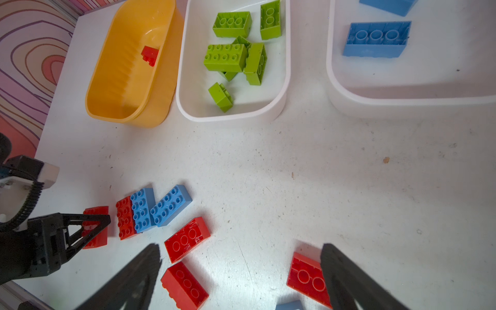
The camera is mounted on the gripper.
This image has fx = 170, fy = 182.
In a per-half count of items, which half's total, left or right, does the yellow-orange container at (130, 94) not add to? right
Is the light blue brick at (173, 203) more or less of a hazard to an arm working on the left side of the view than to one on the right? more
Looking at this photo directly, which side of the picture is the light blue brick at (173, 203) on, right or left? left
